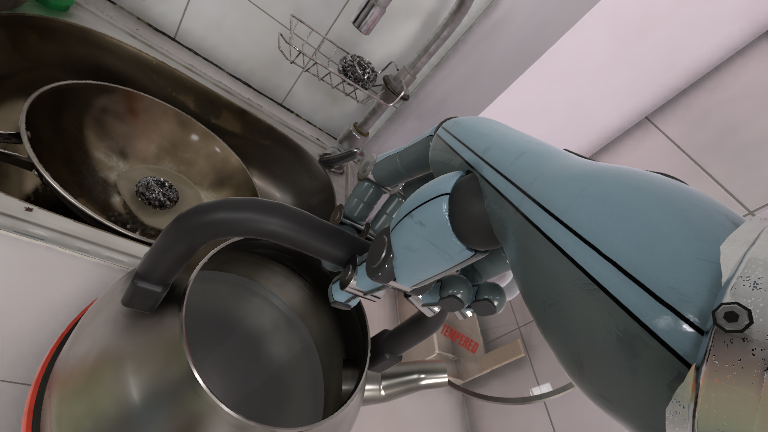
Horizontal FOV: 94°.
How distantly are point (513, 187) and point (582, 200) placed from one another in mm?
21

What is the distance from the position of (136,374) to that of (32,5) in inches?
22.64

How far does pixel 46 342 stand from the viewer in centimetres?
29.3

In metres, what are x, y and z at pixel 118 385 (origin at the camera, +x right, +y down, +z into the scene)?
(-0.137, 0.088, 0.186)

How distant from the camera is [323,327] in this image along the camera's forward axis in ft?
1.23

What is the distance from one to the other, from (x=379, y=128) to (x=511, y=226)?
0.72 m

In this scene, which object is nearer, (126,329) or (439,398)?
(126,329)

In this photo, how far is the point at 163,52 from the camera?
0.59 meters

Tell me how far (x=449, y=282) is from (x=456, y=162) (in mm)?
57

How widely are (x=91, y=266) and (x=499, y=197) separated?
0.40m

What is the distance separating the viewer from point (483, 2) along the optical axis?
61.1 cm

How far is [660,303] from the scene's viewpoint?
0.05m

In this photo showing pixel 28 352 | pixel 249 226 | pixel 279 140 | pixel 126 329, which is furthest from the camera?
pixel 279 140

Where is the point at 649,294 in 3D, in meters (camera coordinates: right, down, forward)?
(0.039, 0.012, 0.053)

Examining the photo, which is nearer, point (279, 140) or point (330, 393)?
point (330, 393)

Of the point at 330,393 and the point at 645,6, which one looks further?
the point at 645,6

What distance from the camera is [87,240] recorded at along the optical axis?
35.5cm

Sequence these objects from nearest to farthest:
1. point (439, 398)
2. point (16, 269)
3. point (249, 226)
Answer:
point (249, 226), point (16, 269), point (439, 398)

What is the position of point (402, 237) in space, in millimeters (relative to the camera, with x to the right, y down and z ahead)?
(6, 7, 123)

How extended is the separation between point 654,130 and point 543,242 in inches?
22.40

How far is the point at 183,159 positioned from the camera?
2.058 feet

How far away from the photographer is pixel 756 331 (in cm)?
4.3

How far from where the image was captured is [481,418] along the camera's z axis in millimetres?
528
